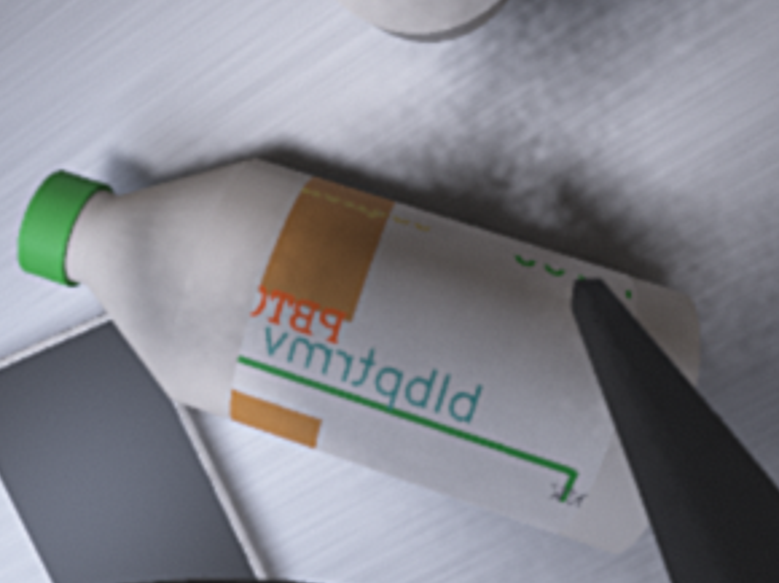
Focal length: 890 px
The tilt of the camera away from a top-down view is 15 deg.
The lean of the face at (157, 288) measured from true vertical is 58 deg.
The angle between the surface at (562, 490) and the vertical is 68 deg.
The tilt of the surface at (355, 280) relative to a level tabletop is 33 deg.
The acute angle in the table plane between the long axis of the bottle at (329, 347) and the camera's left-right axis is 17 deg.
